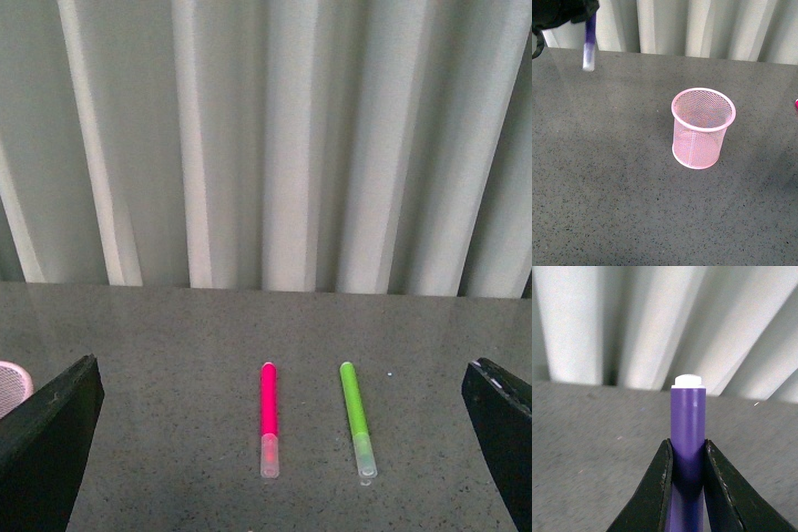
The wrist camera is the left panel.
The along-axis distance from the fingertips to the green marker @ <355, 419> works out to 22 cm.
Measured at the fingertips, my distance to the pink pen @ <268, 417> is 35 cm.
I need to move sideways to line up with the green marker @ <355, 419>, and the move is 10 cm right.
The up/down offset of the green marker @ <355, 419> from the tool axis, in the gripper's own frame, is 27 cm down.
